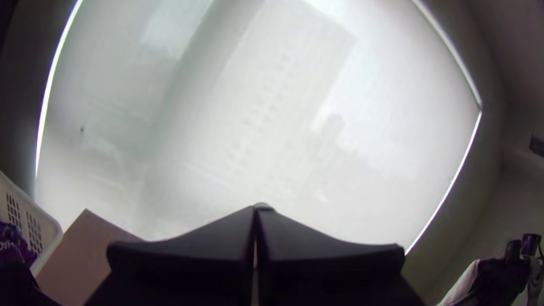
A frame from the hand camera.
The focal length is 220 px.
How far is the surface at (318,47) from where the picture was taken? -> From where the picture was taken, the surface at (318,47) is about 606 mm away.
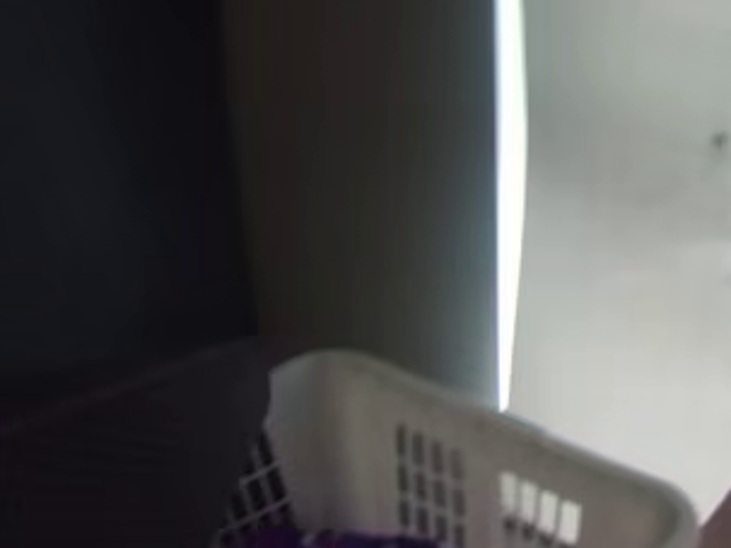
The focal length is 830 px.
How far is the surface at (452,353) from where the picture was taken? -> From where the picture was taken, the surface at (452,353) is about 1068 mm away.
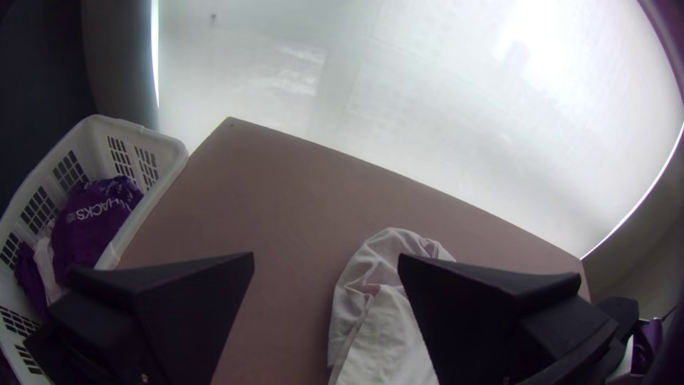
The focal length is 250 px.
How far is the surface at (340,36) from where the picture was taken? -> From where the picture was taken, the surface at (340,36) is about 419 mm away.
